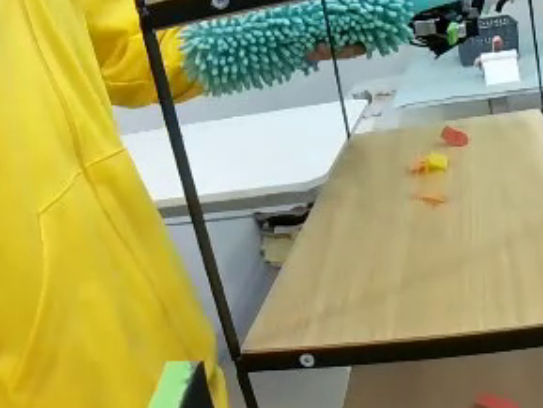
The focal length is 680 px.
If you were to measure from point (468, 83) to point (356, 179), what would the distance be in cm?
144.5

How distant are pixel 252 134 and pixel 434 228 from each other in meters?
1.040

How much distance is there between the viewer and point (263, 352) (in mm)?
339

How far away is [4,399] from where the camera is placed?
440mm

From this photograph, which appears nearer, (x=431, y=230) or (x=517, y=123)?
(x=431, y=230)

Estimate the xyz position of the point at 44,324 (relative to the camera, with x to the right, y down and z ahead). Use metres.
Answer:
(-0.163, 0.085, 0.462)

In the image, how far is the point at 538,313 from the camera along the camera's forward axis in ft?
1.003

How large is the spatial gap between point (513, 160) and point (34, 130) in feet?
1.198

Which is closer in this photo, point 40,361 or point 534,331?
point 534,331

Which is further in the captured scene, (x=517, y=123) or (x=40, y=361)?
(x=517, y=123)

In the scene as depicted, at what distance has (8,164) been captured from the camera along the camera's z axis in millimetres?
448

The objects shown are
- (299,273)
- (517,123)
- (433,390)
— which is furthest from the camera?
(517,123)

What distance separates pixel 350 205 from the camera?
1.621ft

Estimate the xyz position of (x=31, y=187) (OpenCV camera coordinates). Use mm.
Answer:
(-172, -11, 464)

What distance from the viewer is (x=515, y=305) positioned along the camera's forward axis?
318 mm

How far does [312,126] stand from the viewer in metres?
1.405

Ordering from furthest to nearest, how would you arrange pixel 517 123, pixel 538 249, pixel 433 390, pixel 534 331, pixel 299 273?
pixel 517 123 → pixel 433 390 → pixel 299 273 → pixel 538 249 → pixel 534 331

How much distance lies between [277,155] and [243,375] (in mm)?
923

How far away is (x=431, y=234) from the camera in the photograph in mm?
421

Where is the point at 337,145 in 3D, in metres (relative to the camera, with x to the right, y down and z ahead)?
(0.118, -0.106, 1.219)

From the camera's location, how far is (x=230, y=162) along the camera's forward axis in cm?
128.5

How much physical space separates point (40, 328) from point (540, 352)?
0.398m

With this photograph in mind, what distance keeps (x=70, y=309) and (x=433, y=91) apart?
5.229 ft
